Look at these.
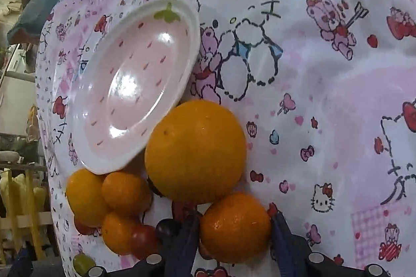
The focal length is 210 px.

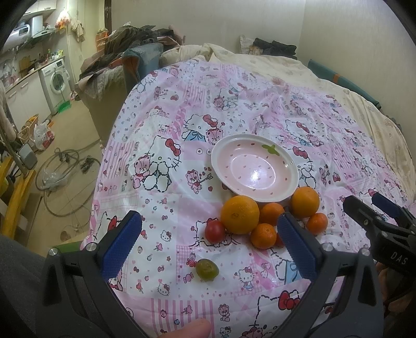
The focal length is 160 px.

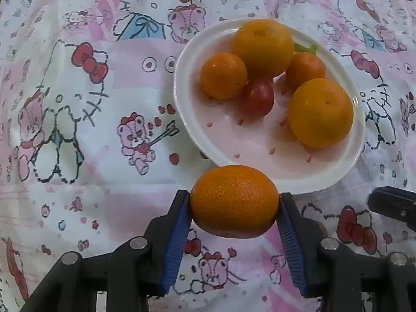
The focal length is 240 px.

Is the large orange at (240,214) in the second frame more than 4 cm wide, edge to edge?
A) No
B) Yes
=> B
